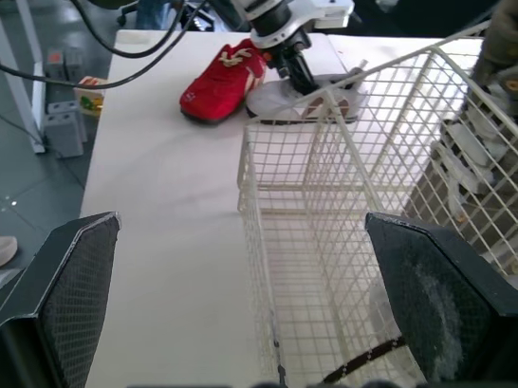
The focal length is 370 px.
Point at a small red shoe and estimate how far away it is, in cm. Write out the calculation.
Location: (214, 96)
Edges: (208, 68), (242, 101)
Size in pixels = √((242 - 208)² + (101 - 68)²) = 47 px
Actual size ≈ 6.6 cm
Distance = focal length · actual size / size in pixels = 370 · 6.6 / 47 = 52.0 cm
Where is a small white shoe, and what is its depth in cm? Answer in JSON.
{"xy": [0, 249], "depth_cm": 108.9}
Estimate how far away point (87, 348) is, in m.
0.076
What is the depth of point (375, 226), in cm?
9.9
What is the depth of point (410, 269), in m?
0.081
